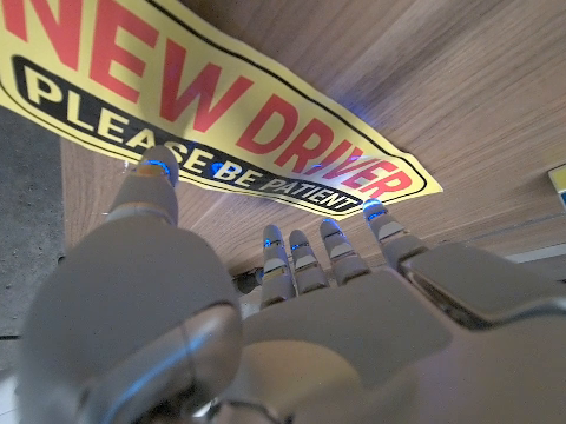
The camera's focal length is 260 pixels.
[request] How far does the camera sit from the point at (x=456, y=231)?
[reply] 34.9 cm
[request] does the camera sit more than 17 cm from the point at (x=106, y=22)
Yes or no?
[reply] no
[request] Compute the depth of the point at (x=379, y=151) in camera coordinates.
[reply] 17.3 cm
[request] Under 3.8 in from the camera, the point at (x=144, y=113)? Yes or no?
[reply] no
